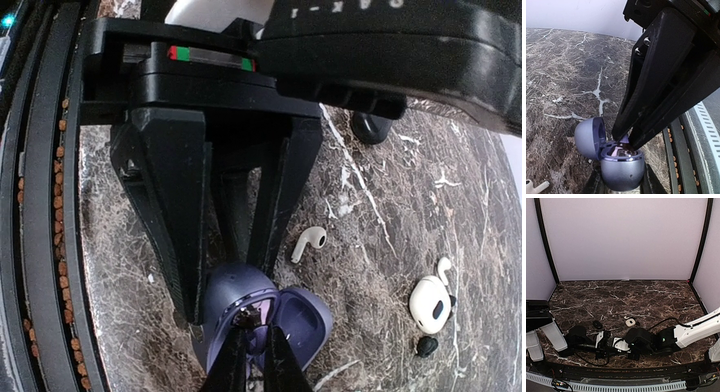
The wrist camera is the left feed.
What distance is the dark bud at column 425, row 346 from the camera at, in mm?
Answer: 201
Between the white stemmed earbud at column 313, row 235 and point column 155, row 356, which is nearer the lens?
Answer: point column 155, row 356
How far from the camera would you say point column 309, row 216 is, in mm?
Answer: 204
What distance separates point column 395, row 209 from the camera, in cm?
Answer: 23.9
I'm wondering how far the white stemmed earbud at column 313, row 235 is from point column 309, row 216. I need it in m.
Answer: 0.020
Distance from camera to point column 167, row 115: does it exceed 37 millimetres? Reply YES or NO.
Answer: YES
